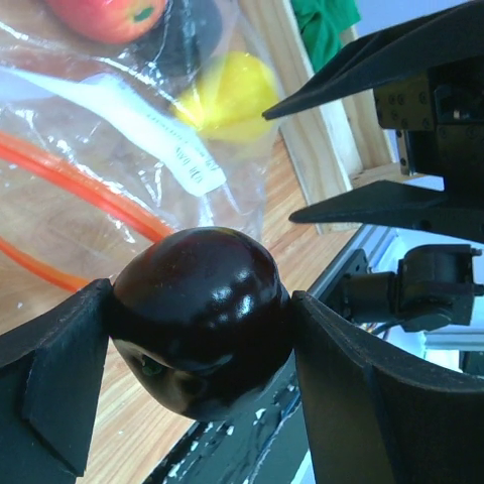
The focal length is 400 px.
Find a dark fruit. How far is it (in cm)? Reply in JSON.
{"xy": [199, 322], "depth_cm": 10.8}
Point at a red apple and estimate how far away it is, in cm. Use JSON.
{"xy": [104, 20], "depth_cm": 22.5}
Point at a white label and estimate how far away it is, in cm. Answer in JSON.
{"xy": [160, 135], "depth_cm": 18.4}
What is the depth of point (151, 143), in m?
0.180
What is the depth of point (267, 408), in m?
0.362
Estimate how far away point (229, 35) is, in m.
0.290
